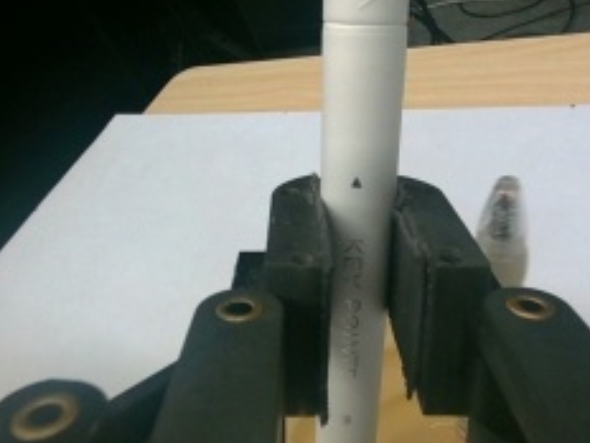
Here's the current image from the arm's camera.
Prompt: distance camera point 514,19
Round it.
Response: ~1.44 m.

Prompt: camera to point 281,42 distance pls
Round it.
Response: ~1.51 m.

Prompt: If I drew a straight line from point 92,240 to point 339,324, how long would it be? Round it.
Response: ~0.34 m.

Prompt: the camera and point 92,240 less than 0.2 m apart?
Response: No.

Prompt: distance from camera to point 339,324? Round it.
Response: ~0.10 m.

